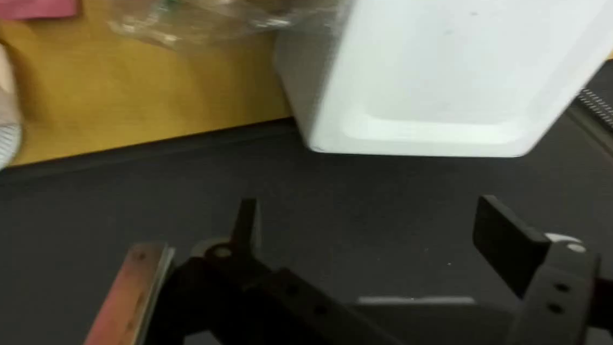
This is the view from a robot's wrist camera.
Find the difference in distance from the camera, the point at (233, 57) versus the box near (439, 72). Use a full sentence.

Behind the box near (439, 72), at a greater camera distance, sits the point at (233, 57), by 11.7 cm.

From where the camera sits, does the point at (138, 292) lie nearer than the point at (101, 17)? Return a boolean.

true

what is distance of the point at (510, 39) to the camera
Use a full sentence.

From the viewpoint of this photo, the point at (510, 39) is 34.4 cm away.

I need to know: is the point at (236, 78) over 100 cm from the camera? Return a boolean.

false

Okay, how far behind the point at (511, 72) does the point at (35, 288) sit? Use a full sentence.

Taking the point at (511, 72) as the reference, the point at (35, 288) is farther away by 10.3 cm.

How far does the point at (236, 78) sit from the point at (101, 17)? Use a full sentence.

The actual distance between the point at (101, 17) and the point at (236, 78) is close to 15.7 cm.

